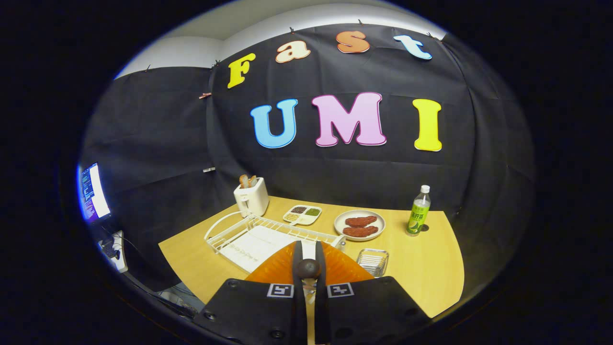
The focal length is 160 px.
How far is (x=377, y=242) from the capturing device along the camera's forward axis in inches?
17.98

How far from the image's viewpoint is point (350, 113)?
66.5 centimetres

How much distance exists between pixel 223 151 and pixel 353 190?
0.90m

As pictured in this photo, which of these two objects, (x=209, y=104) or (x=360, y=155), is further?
(x=209, y=104)

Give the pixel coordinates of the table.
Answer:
(431, 268)

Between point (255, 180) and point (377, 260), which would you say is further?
point (255, 180)

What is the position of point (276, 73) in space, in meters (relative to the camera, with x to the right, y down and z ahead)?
(-0.204, -0.711, 0.706)

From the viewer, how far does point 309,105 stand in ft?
2.35

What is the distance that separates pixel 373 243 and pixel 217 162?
107.9 cm

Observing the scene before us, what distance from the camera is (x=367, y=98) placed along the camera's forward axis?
61.4 centimetres

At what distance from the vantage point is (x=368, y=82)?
22.91 inches

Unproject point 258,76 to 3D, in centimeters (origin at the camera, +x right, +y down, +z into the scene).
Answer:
(-32.5, -73.3, 74.3)

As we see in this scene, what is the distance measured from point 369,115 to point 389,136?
14.6 centimetres

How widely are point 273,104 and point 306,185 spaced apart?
1.838 feet

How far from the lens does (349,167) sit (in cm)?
75.2

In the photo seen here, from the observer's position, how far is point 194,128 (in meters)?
0.80

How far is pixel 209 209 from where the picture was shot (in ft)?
3.11

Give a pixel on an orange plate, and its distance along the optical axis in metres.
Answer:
(275, 268), 0.084 metres
